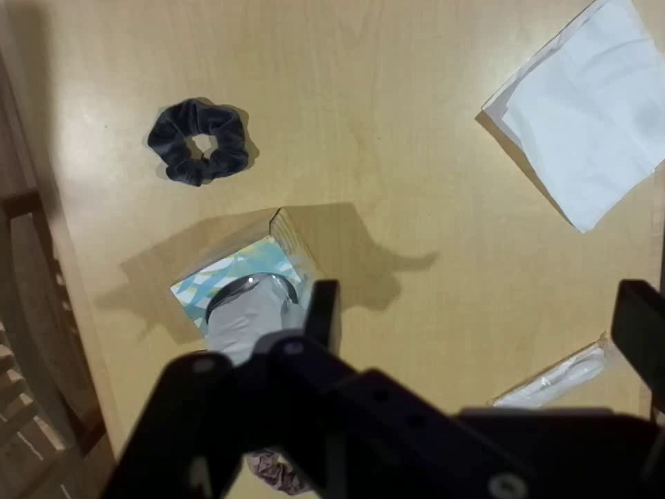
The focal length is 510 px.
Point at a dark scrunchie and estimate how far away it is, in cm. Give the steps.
Location: (189, 119)
Endpoints: (158, 154), (242, 125)
Apparent span = √((242 − 158)² + (154 − 125)²) = 89 px
Physical span ≈ 9.7 cm
Distance = focal length × physical span / apparent span = 510 × 9.7 / 89 = 55.6 cm
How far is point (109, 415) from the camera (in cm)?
65.0
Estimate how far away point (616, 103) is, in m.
0.600
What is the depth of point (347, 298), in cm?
64.1
